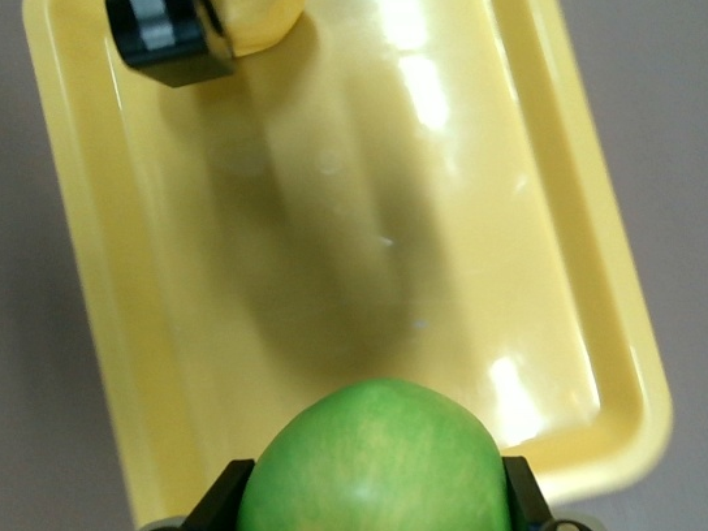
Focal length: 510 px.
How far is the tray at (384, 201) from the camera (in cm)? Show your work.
Actual span: about 25.9 cm
Edges: (83, 286), (606, 172)
Span in pixels = sqrt((606 - 83)^2 + (286 - 172)^2) = 535 px
Distance = focal length * actual span / span in pixels = 510 * 25.9 / 535 = 24.7 cm
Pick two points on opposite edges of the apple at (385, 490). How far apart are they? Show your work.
Actual span: about 6.6 cm
Edges: (245, 490), (505, 490)
Span in pixels = 505 - 245 = 260 px
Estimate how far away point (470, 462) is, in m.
0.125
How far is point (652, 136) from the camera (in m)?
0.270
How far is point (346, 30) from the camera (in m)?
0.278
